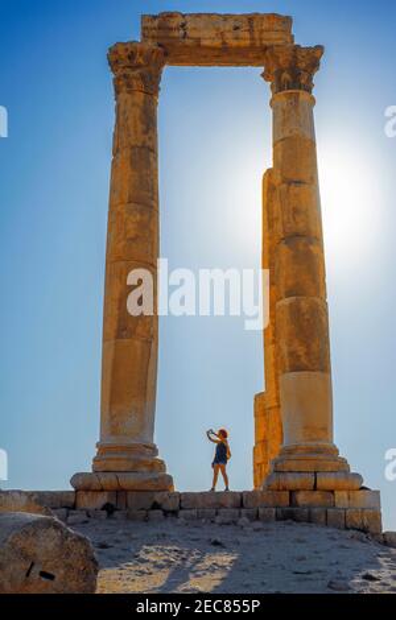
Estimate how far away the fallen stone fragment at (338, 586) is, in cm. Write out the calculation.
Edges: (327, 585), (350, 587)
Actual size ≈ 35.1 cm
Size in pixels = √((350 − 327)² + (587 − 585)²) = 23 px
Focal length ≈ 790 px
Depth = focal length × actual size / size in pixels = 790 × 35.1 / 23 = 1205.6 cm
